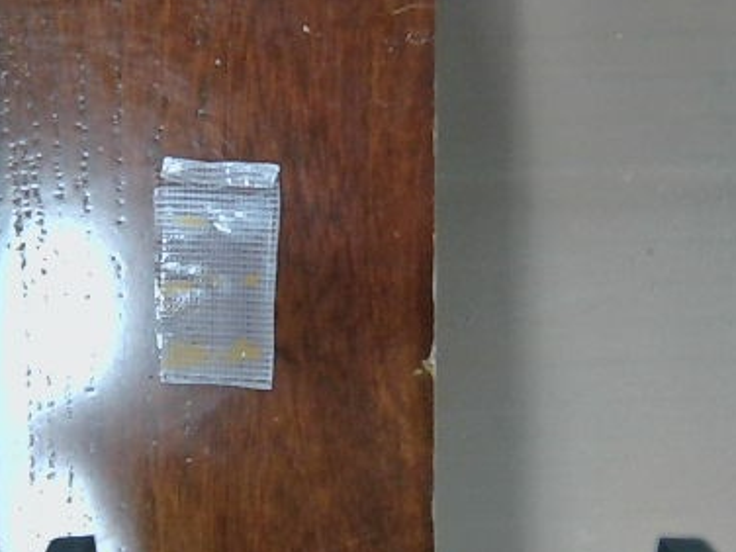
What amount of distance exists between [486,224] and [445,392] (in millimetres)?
86

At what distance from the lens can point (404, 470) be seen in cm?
25.0

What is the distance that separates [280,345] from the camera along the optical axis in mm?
242

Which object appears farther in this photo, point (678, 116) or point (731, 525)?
point (731, 525)

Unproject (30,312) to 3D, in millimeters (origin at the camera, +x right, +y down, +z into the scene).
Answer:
(-90, 10, 237)

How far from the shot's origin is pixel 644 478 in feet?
1.560

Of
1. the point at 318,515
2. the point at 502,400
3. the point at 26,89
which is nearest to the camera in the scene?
the point at 26,89

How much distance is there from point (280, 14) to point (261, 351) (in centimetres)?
8.7

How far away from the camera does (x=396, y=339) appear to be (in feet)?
0.800

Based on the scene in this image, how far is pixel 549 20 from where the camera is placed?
43.2 centimetres

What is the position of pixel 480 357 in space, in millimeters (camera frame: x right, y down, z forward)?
(55, 40, 459)

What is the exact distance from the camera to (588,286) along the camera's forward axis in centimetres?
45.6

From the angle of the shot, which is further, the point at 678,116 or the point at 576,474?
the point at 576,474

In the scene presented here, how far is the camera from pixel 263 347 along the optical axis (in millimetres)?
242

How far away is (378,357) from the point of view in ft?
0.802

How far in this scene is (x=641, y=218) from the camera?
451 millimetres

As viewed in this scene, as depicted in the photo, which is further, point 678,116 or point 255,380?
point 678,116

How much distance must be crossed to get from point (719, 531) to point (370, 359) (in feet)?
1.044

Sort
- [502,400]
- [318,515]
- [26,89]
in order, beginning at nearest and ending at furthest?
[26,89], [318,515], [502,400]

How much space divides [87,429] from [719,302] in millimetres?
331

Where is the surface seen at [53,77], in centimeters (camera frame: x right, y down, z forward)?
(-8.0, -5.1, 22.9)

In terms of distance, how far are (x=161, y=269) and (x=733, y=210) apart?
0.316 metres

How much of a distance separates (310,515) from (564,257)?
24.2 cm
